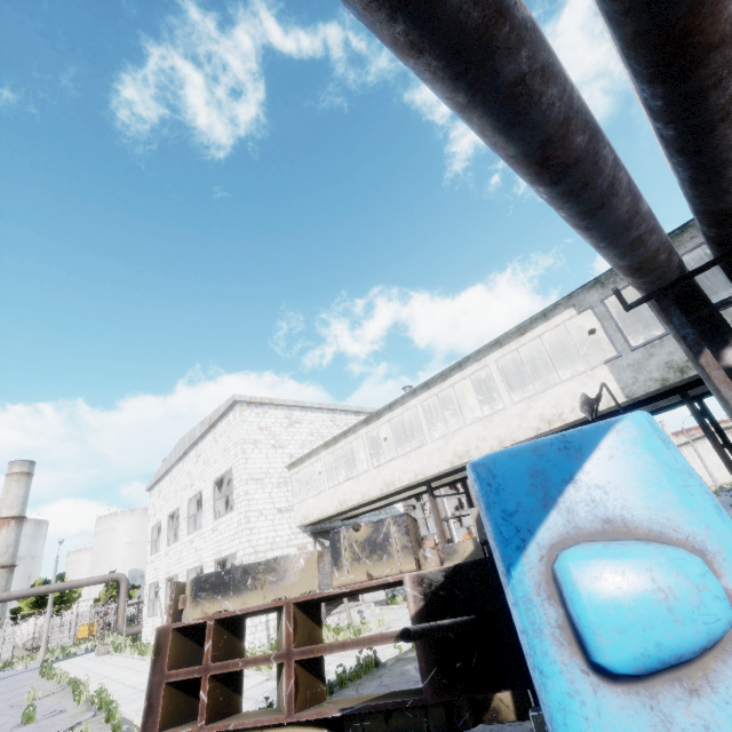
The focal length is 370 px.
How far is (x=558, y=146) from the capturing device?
2.51 m

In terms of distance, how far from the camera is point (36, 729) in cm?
1123

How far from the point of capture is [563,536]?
10.1 ft

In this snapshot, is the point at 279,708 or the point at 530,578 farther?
the point at 279,708

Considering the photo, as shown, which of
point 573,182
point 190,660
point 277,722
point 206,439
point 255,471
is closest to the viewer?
point 573,182

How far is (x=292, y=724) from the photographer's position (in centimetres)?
505

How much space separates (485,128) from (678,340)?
478 cm

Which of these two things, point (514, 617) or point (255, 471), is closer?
point (514, 617)

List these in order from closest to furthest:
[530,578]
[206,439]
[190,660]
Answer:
[530,578] → [190,660] → [206,439]

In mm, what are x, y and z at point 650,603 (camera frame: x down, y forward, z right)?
(1607, 2479, 1925)

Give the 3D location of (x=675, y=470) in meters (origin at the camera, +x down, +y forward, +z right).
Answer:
(0.87, 3.06, 2.58)

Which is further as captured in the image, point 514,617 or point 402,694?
point 402,694

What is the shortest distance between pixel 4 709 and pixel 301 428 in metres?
16.9

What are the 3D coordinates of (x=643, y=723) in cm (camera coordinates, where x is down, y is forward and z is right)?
(234, 240, 182)

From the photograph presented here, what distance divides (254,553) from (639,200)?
1808 cm

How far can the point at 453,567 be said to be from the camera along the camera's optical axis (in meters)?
5.17

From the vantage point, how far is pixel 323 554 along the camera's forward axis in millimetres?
6504

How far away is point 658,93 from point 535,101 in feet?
3.23

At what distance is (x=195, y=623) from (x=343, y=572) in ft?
9.04

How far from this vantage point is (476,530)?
4945mm

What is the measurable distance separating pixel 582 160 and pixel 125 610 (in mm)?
39194

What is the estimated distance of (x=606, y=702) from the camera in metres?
2.51

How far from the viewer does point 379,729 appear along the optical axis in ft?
15.2
